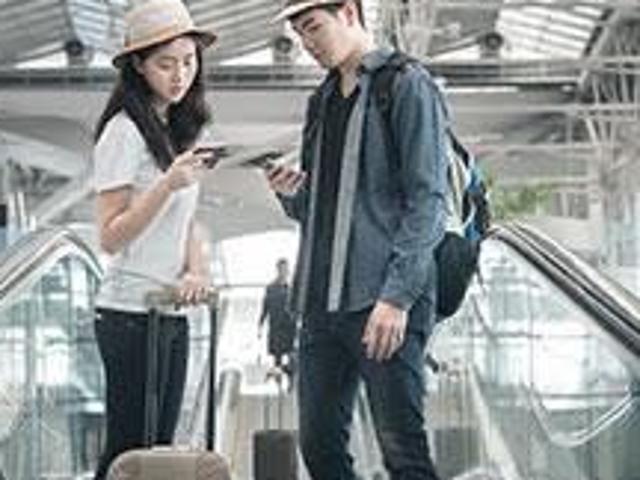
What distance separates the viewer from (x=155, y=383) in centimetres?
553

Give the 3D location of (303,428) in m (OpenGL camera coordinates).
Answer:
(-0.04, -0.46, -5.23)

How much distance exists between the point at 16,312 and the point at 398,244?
1.20m

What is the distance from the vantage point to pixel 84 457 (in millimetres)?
7083

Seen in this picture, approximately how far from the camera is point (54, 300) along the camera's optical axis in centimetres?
660

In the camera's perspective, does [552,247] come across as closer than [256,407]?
Yes

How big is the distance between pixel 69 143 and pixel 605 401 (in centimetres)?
3039

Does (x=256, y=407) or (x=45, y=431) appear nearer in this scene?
(x=45, y=431)

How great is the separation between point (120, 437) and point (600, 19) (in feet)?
82.1

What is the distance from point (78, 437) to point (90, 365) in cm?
56

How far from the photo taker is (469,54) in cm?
3340

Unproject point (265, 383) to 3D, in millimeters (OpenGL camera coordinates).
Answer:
(-470, -1231, -18449)

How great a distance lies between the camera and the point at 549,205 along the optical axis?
3807 centimetres

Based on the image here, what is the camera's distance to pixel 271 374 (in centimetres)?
1839

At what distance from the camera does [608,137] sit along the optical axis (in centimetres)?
3394

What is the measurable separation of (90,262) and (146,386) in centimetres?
231

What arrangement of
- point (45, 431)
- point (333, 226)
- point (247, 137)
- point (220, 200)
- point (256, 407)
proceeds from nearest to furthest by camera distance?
point (333, 226)
point (45, 431)
point (256, 407)
point (247, 137)
point (220, 200)

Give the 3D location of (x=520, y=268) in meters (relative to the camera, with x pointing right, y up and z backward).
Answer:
(0.64, -0.09, -6.86)

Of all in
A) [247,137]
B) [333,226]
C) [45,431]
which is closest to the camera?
[333,226]

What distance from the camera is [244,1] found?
31.3 meters

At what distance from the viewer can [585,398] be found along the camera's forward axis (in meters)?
5.15

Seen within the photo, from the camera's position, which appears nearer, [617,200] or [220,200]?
[617,200]

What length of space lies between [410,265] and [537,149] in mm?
29906
